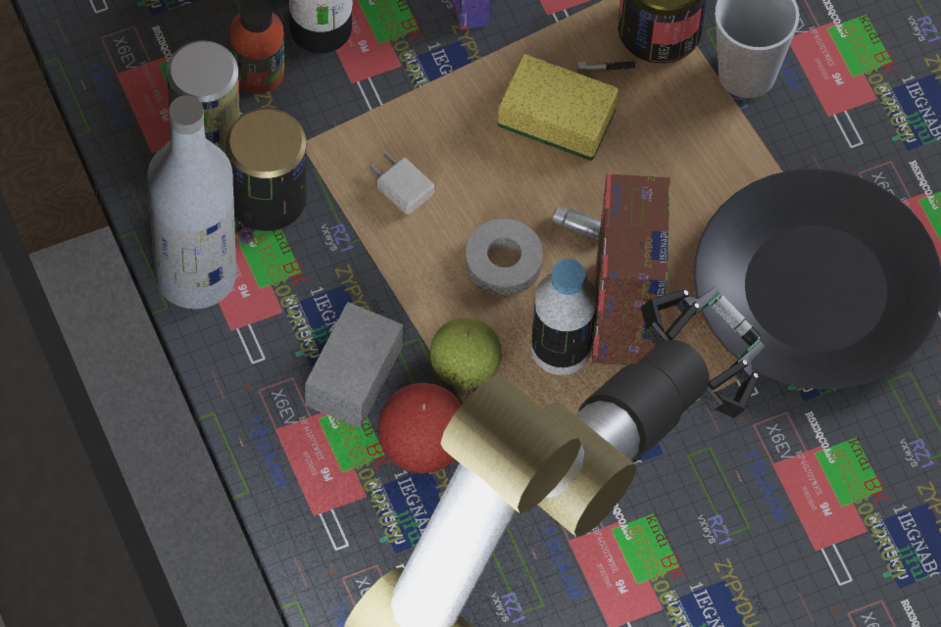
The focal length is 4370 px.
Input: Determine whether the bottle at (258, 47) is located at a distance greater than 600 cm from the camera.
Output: no
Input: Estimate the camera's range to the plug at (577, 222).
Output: The camera is 408 cm from the plug at (577, 222).
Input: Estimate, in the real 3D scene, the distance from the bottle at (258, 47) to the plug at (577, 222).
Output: The distance is about 34 cm.
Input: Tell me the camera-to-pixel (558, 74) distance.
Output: Around 413 cm.
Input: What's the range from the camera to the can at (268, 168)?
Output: Looks like 399 cm.
